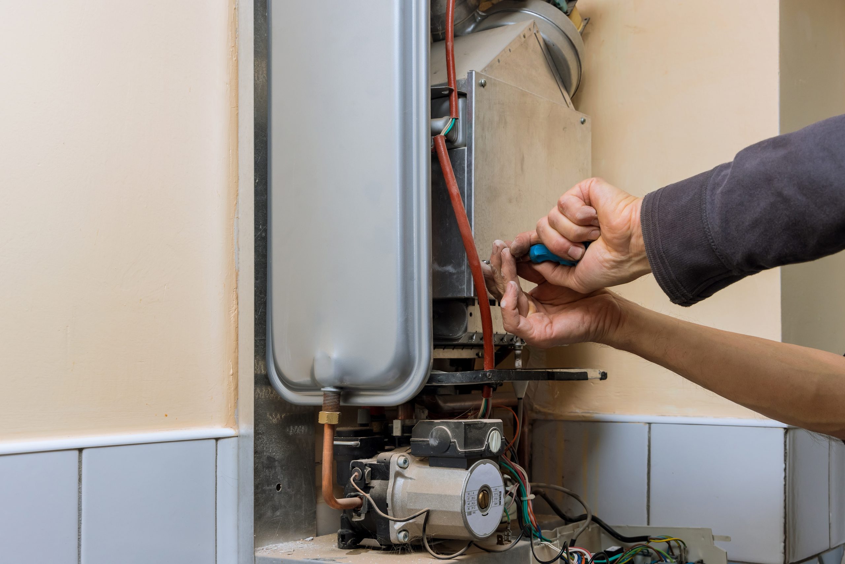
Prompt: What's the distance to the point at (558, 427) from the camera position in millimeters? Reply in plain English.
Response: The point at (558, 427) sits about 1422 millimeters away.

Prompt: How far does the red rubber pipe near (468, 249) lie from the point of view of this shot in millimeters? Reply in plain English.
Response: Its depth is about 1111 millimeters.

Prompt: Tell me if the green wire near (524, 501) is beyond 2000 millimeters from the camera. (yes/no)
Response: no

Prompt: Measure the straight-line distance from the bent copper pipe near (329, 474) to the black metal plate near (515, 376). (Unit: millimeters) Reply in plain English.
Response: Straight line: 220 millimeters.

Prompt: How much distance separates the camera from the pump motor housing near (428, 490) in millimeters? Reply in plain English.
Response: 1058 millimeters, roughly.

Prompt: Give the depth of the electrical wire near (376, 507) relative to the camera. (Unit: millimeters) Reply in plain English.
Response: Maybe 1078 millimeters.

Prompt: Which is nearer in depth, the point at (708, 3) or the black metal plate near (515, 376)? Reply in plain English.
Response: The black metal plate near (515, 376) is in front.

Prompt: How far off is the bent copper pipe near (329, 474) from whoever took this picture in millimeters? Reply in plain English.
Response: Maybe 1104 millimeters.

